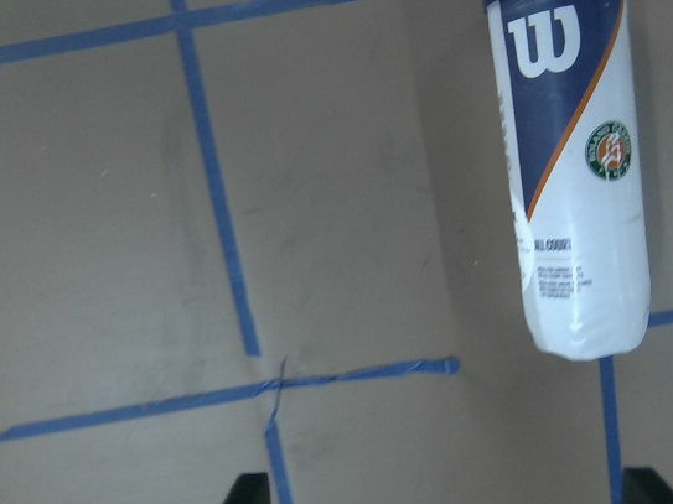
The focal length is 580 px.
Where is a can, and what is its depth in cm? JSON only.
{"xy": [560, 43], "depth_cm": 29.7}
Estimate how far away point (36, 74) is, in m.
0.353
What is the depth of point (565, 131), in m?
0.308
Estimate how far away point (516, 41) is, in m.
0.307
